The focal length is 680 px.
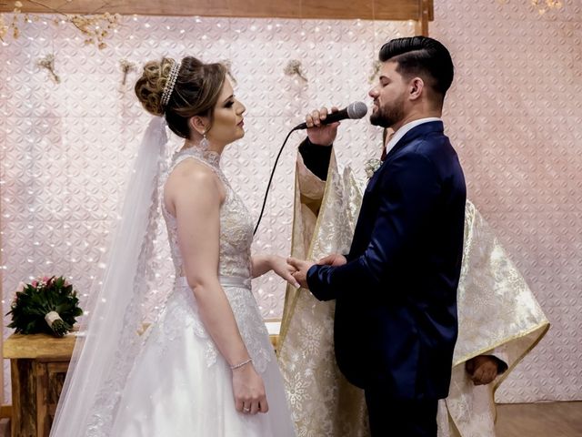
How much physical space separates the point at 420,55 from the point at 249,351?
1.08 metres

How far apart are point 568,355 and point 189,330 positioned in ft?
12.7

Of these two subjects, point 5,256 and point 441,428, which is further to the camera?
point 5,256

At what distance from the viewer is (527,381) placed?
497 centimetres

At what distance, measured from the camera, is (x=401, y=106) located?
2.20 m

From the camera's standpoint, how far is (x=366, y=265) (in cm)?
201

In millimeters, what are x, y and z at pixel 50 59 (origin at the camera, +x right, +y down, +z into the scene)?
(-1600, -1056, 4543)

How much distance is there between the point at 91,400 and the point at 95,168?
2.86 metres

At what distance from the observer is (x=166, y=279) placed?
4.73m

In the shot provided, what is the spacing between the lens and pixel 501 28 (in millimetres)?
4945

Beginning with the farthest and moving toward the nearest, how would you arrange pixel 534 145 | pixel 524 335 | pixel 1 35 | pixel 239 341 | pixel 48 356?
pixel 534 145 > pixel 1 35 > pixel 48 356 > pixel 524 335 > pixel 239 341

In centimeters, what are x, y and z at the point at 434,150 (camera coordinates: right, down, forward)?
(43, -20, 204)

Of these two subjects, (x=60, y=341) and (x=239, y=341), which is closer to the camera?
(x=239, y=341)

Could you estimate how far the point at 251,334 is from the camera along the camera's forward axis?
2.10m

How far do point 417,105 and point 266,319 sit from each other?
2.85m

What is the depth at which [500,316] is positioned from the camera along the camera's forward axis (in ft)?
8.25

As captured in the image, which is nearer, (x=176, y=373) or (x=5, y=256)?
(x=176, y=373)

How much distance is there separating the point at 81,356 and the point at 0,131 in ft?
9.71

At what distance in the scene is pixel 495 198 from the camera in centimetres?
498

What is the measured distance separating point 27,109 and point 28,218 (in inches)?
29.1

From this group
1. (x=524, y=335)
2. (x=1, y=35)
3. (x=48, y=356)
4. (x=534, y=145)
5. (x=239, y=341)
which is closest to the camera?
(x=239, y=341)

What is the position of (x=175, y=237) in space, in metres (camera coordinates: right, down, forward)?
(-0.35, 0.06, 2.08)

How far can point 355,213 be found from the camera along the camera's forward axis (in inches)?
99.3
